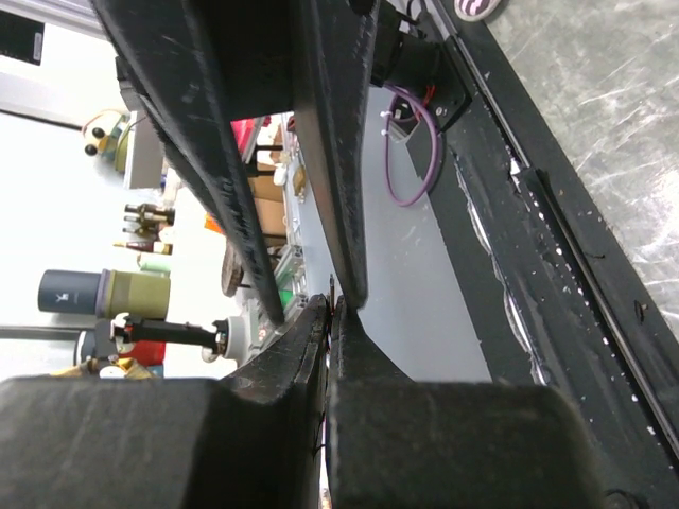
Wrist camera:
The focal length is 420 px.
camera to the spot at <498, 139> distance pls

The depth is 42.9 cm.

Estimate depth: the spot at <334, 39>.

It's about 9.8 cm away.

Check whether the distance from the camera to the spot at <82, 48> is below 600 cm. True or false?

True

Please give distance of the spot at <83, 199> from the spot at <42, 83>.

approx 88.6 cm

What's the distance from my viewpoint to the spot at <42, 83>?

Depth: 277.8 cm.

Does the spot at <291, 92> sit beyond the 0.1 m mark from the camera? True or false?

True

